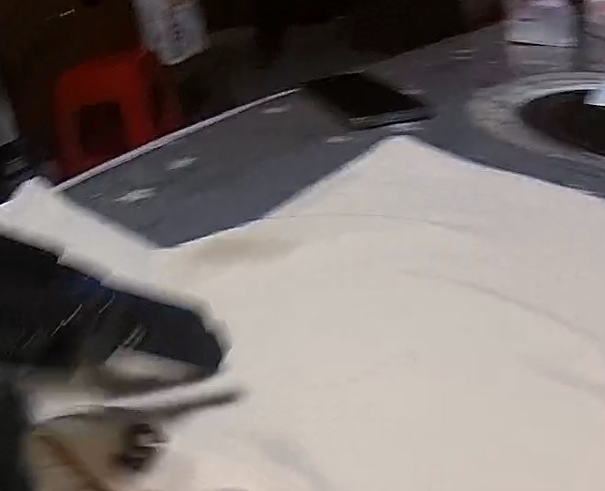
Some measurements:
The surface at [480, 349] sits 10.8 inches from the camera.
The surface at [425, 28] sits 162.2 inches from the camera.
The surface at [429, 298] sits 12.3 inches from the camera.
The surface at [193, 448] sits 9.2 inches from the camera.
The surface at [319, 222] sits 15.2 inches from the camera.
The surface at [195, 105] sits 99.7 inches from the camera.
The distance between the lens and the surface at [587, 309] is 11.5 inches.
